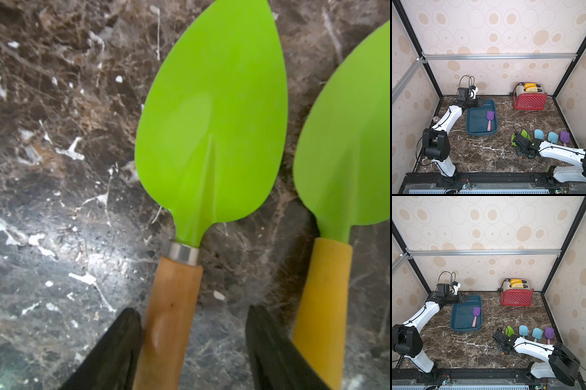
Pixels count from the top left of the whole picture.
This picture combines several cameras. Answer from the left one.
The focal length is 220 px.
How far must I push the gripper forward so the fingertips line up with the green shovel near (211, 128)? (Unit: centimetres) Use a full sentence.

The along-axis distance from the fingertips to the green shovel near (211, 128) works out to 4.4 centimetres.

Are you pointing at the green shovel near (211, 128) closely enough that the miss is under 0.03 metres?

no

